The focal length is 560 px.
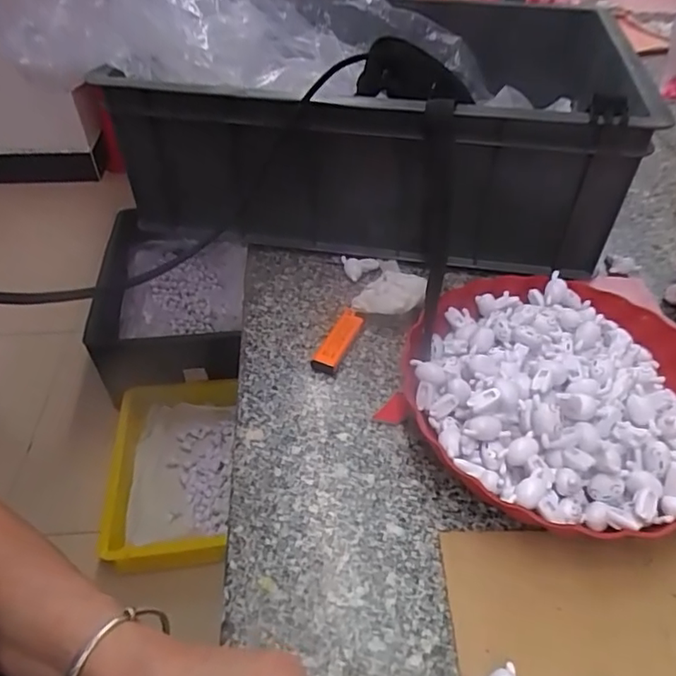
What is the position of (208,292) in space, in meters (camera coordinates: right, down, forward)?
(-0.395, -0.140, 1.713)

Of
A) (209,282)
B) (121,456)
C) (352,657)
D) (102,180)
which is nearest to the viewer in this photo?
(352,657)

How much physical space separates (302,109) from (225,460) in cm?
91.3

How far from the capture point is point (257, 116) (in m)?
0.518

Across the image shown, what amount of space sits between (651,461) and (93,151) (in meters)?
2.266

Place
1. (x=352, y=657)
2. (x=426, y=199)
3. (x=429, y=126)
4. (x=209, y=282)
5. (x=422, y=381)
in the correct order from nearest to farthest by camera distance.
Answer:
(x=352, y=657) → (x=422, y=381) → (x=429, y=126) → (x=426, y=199) → (x=209, y=282)

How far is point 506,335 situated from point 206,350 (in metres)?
0.961

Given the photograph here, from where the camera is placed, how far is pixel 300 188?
0.579 m

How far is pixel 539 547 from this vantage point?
37.7cm

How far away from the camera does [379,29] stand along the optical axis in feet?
2.391

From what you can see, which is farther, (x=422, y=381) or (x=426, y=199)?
(x=426, y=199)

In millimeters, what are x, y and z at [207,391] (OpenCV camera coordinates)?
(-317, 131, 1357)

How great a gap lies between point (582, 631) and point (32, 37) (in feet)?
2.234

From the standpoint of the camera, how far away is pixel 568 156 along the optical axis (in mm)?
487

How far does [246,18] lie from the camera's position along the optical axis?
565 mm

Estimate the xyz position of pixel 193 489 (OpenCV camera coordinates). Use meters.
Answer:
(-0.314, 0.328, 1.211)

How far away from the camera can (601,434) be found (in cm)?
38.6

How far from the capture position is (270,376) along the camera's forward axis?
0.493 meters

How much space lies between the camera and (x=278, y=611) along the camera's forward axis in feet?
1.150

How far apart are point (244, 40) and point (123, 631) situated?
20.69 inches

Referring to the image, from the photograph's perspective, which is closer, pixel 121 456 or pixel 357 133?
pixel 357 133

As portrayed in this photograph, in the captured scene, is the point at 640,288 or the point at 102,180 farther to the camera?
the point at 102,180

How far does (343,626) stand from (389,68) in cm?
58.8
